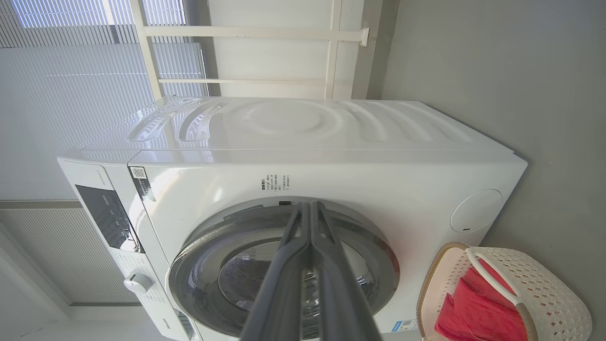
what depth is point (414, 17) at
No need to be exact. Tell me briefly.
76 cm, roughly.

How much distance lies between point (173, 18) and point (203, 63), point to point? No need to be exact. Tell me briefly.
It's about 19 cm.

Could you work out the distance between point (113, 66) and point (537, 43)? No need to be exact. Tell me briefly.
Best guess: 137 cm.

